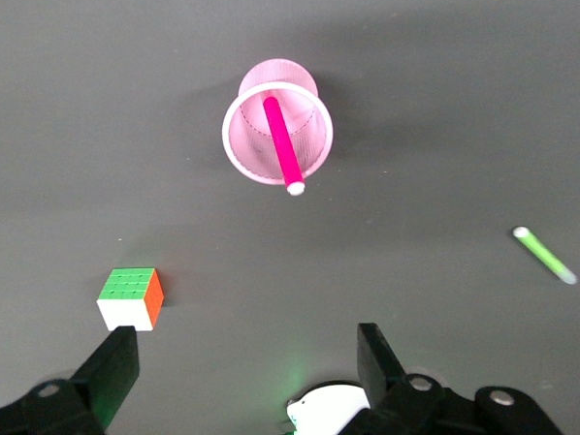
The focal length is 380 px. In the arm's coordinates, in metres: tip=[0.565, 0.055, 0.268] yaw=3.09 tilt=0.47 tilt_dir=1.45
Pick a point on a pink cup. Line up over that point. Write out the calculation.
Pink cup: at (279, 78)
Where the gripper would land: (270, 127)
Offset right in the picture ~ 0.012 m
Offset up in the picture ~ 0.066 m
Picture right, in the arm's axes = (cos(yaw), sin(yaw)) = (cos(3.09), sin(3.09)) = (-0.999, 0.052)
Picture up, in the arm's axes = (-sin(yaw), cos(yaw)) = (-0.052, -0.999)
Move = offset right * picture right + offset up * picture up = 0.012 * (-0.999, 0.052) + 0.066 * (-0.052, -0.999) = (-0.015, -0.065) m
Goal = tip + move = (0.565, 0.055) + (-0.015, -0.065) = (0.550, -0.010) m
Length of the move = sqrt((-0.015)**2 + (-0.065)**2) = 0.067 m
Lined up to begin with (within 0.02 m)? 0.067 >= 0.02, so no
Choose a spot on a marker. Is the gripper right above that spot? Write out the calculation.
Marker: at (523, 233)
Where the gripper would land: (270, 127)
Offset right in the picture ~ 0.315 m
Offset up in the picture ~ -0.144 m
Picture right, in the arm's axes = (cos(yaw), sin(yaw)) = (cos(3.09), sin(3.09)) = (-0.999, 0.052)
Picture up, in the arm's axes = (-sin(yaw), cos(yaw)) = (-0.052, -0.999)
Move = offset right * picture right + offset up * picture up = 0.315 * (-0.999, 0.052) + (-0.144) * (-0.052, -0.999) = (-0.307, 0.160) m
Goal = tip + move = (0.565, 0.055) + (-0.307, 0.160) = (0.258, 0.215) m
Length of the move = sqrt((-0.307)**2 + 0.160**2) = 0.346 m
Lined up (within 0.02 m)? 0.346 >= 0.02, so no
